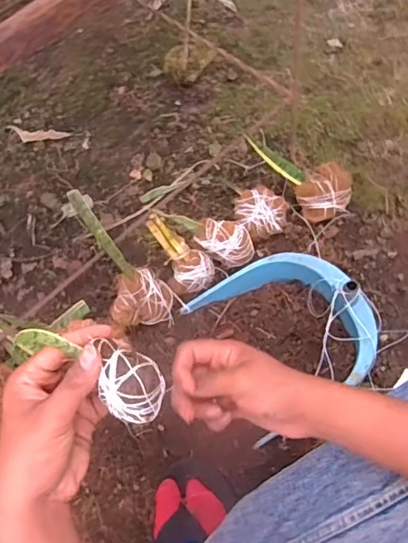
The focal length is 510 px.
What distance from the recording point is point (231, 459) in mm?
688

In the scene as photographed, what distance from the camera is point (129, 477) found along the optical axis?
0.699 metres

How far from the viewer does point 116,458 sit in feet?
2.353

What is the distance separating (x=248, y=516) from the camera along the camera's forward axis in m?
0.551

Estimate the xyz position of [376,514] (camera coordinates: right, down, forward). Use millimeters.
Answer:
(161, 230, 466)

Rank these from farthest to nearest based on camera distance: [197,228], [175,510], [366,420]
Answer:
[197,228]
[175,510]
[366,420]

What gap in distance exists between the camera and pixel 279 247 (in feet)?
2.930

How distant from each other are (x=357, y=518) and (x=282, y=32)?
1025 mm

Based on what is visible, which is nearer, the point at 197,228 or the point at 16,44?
the point at 16,44

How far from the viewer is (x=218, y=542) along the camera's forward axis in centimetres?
54.9

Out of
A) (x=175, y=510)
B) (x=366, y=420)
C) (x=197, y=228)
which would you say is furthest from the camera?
(x=197, y=228)

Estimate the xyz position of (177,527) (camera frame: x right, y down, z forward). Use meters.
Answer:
(-0.032, 0.316, 0.611)

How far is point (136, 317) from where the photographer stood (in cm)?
77.0

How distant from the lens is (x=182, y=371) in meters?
0.440

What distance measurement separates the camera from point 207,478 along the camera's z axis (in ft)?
2.223

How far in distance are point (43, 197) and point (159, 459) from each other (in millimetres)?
543

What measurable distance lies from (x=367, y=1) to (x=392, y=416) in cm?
107.5

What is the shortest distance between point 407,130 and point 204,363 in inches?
29.63

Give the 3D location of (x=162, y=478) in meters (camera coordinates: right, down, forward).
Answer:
(-0.057, 0.287, 0.686)

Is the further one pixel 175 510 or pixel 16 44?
pixel 175 510

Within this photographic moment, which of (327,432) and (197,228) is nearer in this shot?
(327,432)

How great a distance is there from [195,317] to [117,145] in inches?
16.75

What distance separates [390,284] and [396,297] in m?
0.025
